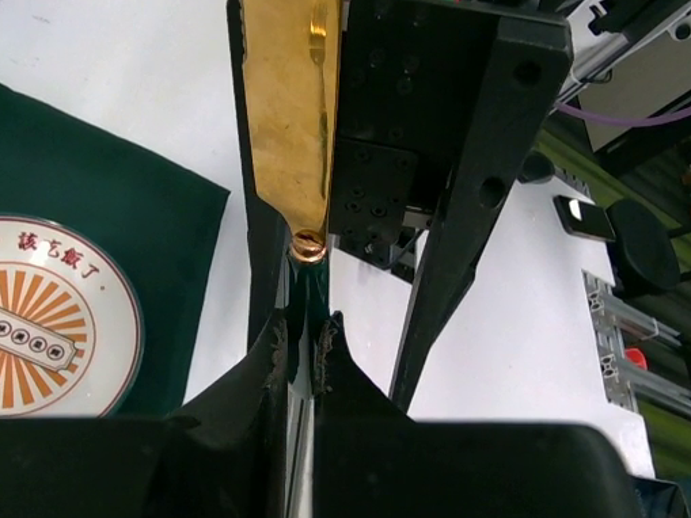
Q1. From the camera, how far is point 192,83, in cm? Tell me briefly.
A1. Point 192,83 lies at roughly 63.3 cm from the camera.

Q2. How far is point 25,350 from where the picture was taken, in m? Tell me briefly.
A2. Point 25,350 appears at a camera distance of 0.399 m.

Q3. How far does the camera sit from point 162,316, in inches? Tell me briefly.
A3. Relative to the camera, point 162,316 sits at a depth of 18.8 in.

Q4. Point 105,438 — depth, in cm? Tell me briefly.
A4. From the viewpoint of this photo, point 105,438 is 3.3 cm away.

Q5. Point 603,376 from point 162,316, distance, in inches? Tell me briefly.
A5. Point 162,316 lies at a distance from point 603,376 of about 27.2 in.

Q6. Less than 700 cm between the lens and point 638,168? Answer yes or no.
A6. yes

